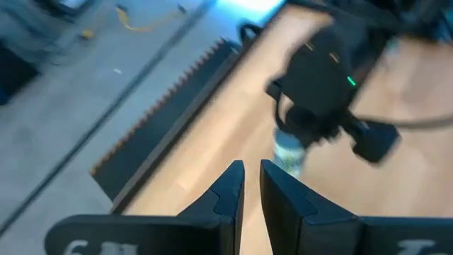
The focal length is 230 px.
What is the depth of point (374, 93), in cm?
52.1
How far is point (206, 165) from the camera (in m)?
0.53
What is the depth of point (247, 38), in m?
0.68
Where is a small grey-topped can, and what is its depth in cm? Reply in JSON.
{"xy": [288, 160], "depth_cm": 39.6}
